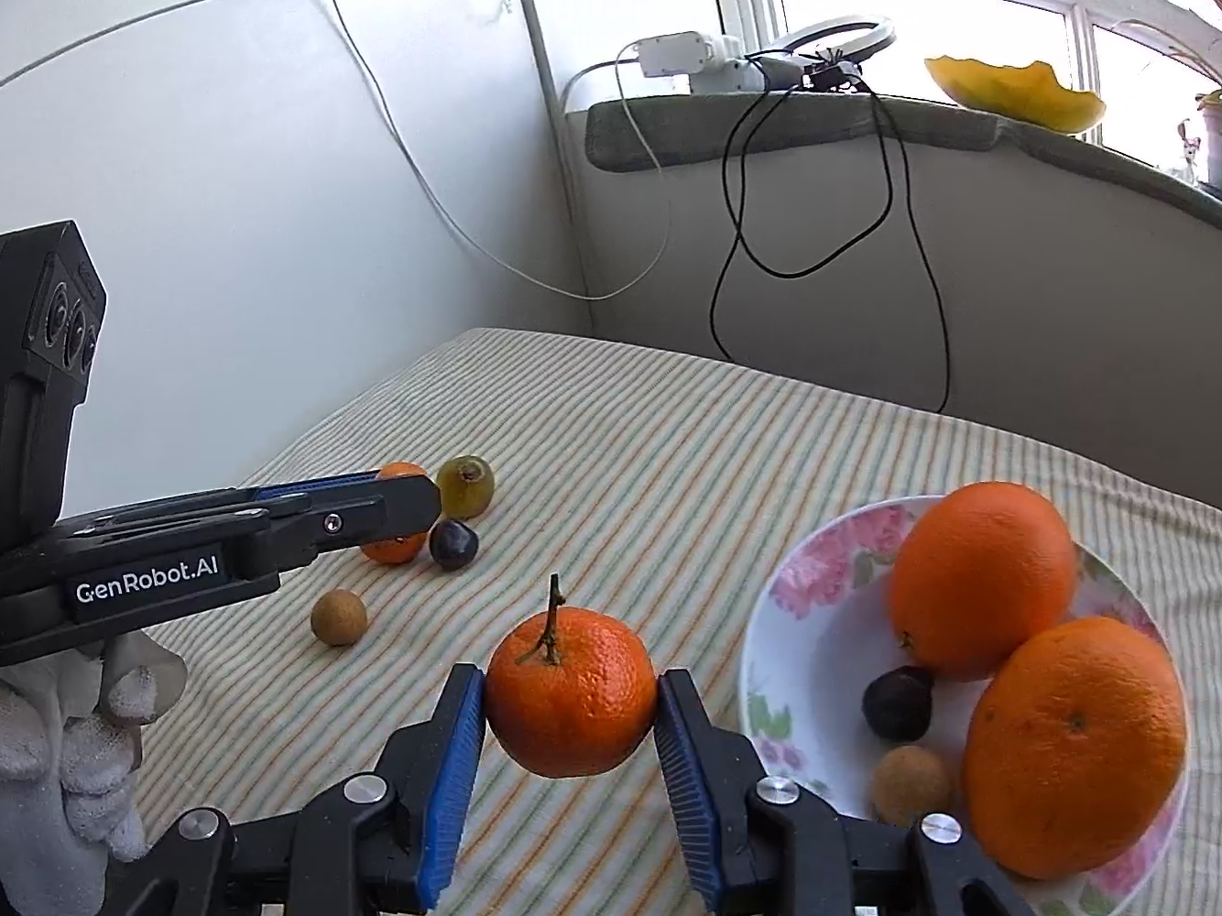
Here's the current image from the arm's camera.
1. Would the stemmed tangerine seen at column 570, row 703 go between two walls 70 millimetres apart? Answer in JSON.
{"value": true}
2. camera to the small brown fruit seen at column 911, row 781 distance pls
Answer in mm. Answer in JSON.
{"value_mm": 126}
3. What is the distance between the camera and the dark plum seen at column 897, row 703? Answer in mm. Answer in JSON.
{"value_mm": 150}
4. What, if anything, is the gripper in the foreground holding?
It is holding a small orange citrus fruit, like a tangerine, with a green stem on top.
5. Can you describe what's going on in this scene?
A gripper with blue pads is holding an orange citrus fruit with a stem above a table covered in a striped cloth. A floral plate with several fruits sits on the right, and more fruits lie on the cloth to the left near a second black gripper held by a gloved hand. Behind the table, cables hang from a windowsill.
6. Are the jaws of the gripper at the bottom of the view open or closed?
Partly open, closed around an object
